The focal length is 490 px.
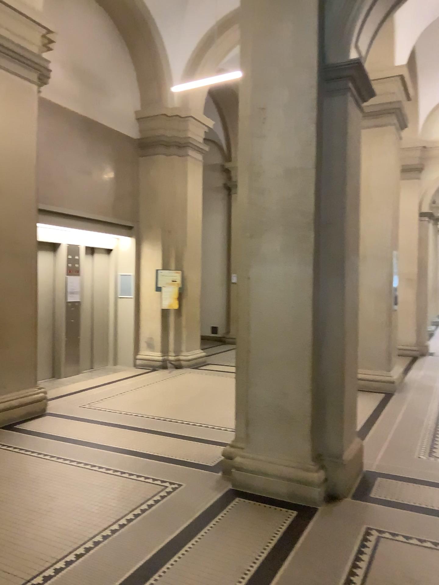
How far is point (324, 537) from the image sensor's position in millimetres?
3012

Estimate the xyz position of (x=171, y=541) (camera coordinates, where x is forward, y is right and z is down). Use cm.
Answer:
(294, -28, 154)

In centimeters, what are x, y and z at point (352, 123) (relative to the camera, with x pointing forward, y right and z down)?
(369, 101, -123)

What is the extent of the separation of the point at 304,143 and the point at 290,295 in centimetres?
111

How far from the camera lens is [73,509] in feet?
10.9

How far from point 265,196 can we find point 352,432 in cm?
194

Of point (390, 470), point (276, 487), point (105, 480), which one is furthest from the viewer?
point (390, 470)

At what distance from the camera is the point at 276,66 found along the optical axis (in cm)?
367

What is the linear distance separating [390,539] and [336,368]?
45.9 inches

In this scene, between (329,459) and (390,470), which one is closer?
(329,459)

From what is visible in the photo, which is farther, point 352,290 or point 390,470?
point 390,470

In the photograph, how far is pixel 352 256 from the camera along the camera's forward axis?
3648 millimetres

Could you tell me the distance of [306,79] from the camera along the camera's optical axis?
3566 millimetres

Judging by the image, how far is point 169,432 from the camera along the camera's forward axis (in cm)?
495

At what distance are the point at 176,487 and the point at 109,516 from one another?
2.08ft

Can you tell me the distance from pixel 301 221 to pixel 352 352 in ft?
3.46

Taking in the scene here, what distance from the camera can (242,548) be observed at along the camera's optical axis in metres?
2.86

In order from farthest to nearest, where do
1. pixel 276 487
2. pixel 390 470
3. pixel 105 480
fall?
pixel 390 470 → pixel 105 480 → pixel 276 487

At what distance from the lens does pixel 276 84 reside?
145 inches

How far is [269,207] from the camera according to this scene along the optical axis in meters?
3.71

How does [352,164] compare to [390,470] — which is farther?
[390,470]

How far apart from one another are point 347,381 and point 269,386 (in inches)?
23.1

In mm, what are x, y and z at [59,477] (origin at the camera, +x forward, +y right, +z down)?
(3857, -1261, 1518)
